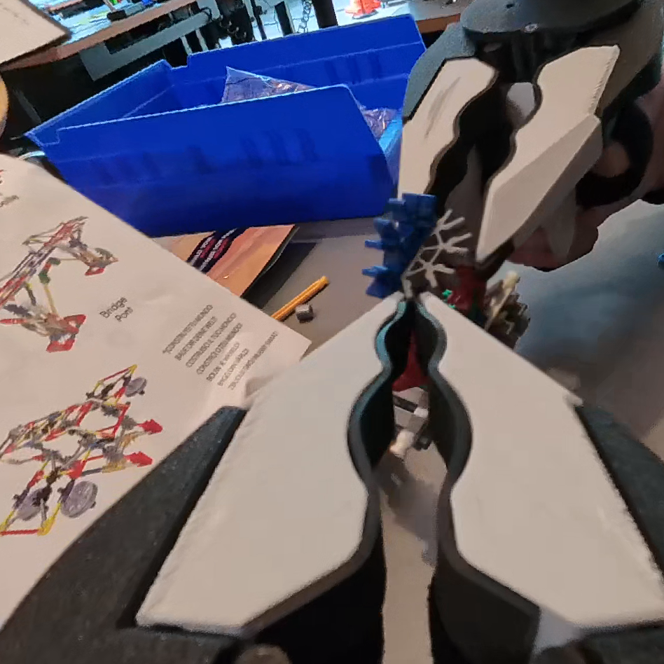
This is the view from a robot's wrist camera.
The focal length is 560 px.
Tell me the distance from the camera to the point at x=576, y=524.

~2.7 in.

Say the depth of the point at x=146, y=132.

~18.3 in.

Does the point at x=282, y=47 lie beyond 11 in of the camera? Write 1 for yes and 0 for no.

1

Given the point at x=436, y=499 and the point at x=580, y=149, return the one farther from the camera.

The point at x=436, y=499.

